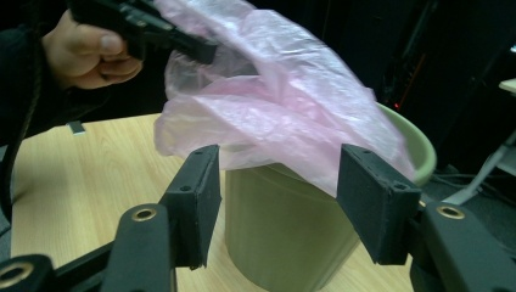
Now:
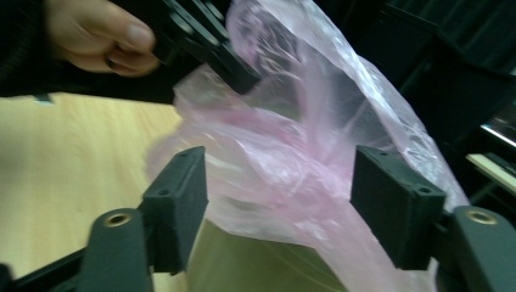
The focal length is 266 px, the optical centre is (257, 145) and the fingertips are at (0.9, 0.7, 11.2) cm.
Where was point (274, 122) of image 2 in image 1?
[246, 82]
